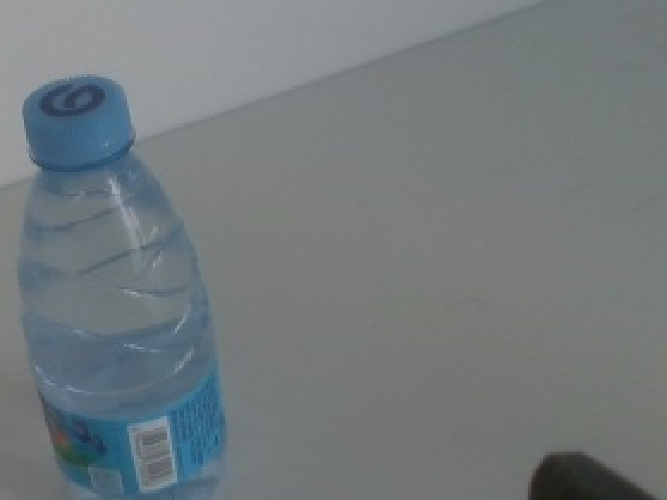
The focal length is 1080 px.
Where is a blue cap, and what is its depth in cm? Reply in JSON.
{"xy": [80, 127], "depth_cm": 31.7}
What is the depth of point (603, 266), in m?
0.485
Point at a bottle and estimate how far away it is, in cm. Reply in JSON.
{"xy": [111, 285], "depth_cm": 33.8}
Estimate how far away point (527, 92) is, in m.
0.613
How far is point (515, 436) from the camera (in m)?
0.413
